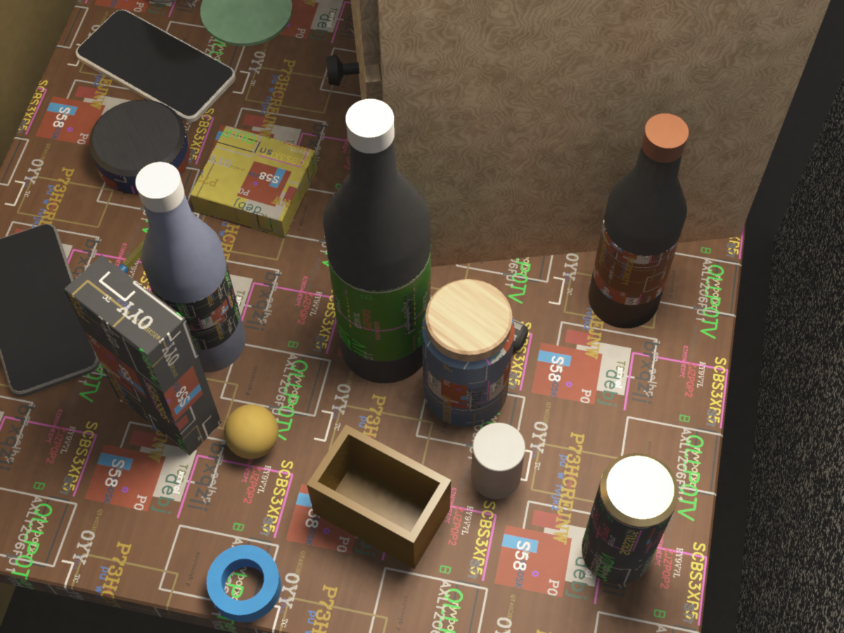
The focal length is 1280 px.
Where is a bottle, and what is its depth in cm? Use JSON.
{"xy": [378, 253], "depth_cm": 88.3}
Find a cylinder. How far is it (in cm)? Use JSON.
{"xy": [497, 460], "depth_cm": 95.5}
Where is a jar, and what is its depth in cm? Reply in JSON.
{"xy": [467, 352], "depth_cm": 92.2}
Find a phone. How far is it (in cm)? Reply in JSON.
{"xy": [155, 65], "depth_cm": 120.6}
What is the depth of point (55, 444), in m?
1.03
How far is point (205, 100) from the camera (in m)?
1.19
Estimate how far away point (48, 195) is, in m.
1.15
